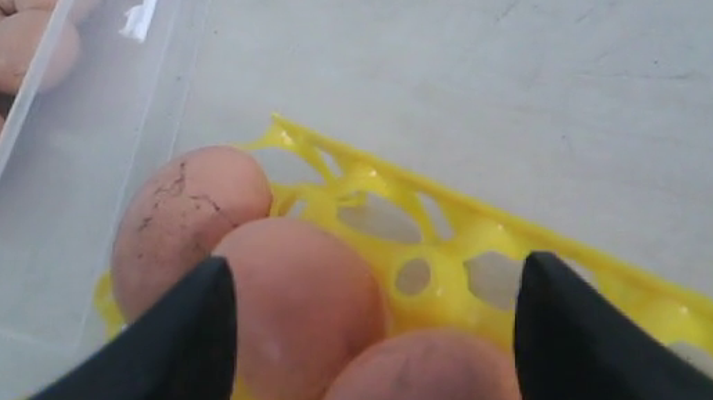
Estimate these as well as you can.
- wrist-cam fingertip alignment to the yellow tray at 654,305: 7.1 centimeters to the right, 3.1 centimeters down
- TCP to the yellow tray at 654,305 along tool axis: 4.2 centimeters
